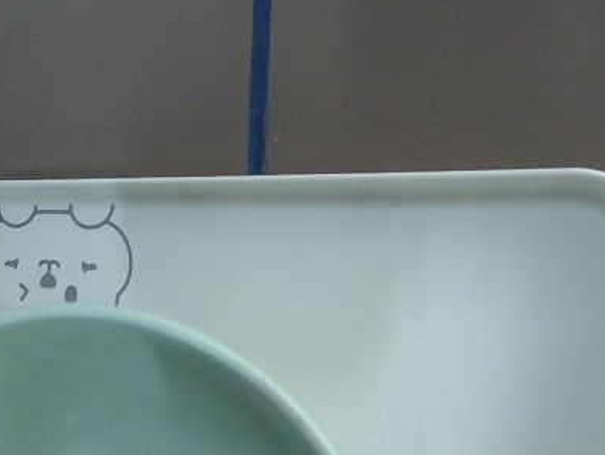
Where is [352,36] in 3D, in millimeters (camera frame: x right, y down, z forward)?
(23, -87, 326)

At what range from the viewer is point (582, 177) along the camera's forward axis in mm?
271

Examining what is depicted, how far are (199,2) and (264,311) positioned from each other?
0.525 ft

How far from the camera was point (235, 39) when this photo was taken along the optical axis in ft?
1.163

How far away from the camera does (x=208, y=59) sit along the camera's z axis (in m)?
0.360

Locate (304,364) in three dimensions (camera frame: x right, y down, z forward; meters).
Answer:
(0.001, 0.061, 0.321)

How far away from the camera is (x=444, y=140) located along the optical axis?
0.991ft

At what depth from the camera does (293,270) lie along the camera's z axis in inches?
12.89

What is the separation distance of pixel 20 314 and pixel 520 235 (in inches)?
7.41

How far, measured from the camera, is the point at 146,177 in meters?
0.371

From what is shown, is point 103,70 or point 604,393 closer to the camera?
point 604,393

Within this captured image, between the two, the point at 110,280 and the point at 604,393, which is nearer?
the point at 604,393

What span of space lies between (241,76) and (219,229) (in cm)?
7.5

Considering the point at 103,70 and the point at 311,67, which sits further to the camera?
the point at 103,70

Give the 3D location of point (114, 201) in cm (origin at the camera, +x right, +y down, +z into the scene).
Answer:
(-9.8, -1.4, 37.8)

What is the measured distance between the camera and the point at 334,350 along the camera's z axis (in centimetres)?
31.5

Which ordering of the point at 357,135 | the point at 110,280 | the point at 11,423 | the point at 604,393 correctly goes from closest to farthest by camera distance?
1. the point at 11,423
2. the point at 604,393
3. the point at 357,135
4. the point at 110,280

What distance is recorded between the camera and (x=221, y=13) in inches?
14.15

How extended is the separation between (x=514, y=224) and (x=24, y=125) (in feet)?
0.924

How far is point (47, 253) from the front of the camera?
396 mm

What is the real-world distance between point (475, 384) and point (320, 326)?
0.237ft

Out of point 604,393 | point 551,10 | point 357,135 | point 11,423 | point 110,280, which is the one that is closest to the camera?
point 11,423

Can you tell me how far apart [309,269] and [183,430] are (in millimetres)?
142
